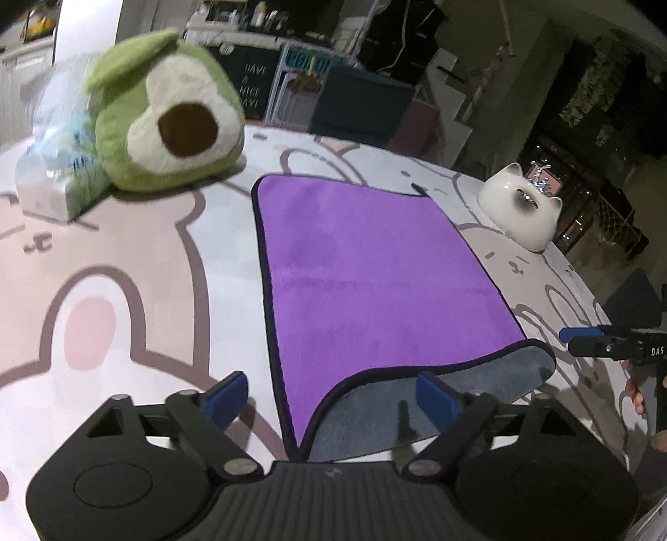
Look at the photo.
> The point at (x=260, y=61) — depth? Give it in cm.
About 155.8 cm.
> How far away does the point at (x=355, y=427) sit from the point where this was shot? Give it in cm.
About 16.0 cm.
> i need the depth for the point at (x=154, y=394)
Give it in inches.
About 6.2 in.
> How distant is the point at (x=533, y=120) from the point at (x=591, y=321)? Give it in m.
About 2.742 m.
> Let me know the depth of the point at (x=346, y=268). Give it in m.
About 0.287 m.
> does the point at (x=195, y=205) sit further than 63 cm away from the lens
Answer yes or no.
No.
